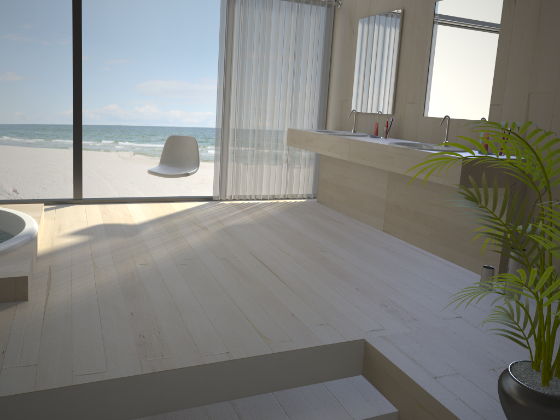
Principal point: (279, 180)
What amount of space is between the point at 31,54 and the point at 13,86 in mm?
972

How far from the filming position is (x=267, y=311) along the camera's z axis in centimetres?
237

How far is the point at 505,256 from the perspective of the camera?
298cm

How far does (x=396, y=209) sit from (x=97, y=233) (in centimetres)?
231

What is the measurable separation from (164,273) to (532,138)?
7.65 feet

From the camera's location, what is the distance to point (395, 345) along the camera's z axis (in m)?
2.11

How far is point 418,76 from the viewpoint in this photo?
386 centimetres

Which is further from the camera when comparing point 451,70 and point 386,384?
point 451,70

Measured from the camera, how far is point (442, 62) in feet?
11.9

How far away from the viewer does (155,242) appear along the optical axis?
11.1 ft

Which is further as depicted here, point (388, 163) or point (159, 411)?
point (388, 163)

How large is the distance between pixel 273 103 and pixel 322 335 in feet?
10.1

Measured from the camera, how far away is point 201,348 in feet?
6.51

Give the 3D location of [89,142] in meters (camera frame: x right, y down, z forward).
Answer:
(-5.49, -1.11, 13.95)

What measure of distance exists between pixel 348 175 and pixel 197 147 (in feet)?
4.70

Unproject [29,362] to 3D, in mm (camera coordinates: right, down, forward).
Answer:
(-937, 677, 1808)

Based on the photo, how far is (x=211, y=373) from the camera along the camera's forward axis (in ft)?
6.16

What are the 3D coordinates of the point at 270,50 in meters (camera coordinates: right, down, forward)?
(-0.09, -1.30, 4.80)

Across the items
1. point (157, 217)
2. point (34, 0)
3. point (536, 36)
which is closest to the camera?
point (536, 36)

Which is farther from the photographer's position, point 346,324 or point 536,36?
point 536,36

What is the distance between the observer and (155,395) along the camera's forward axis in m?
1.80

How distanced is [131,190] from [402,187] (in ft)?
39.5

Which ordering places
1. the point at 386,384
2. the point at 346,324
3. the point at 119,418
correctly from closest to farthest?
1. the point at 119,418
2. the point at 386,384
3. the point at 346,324
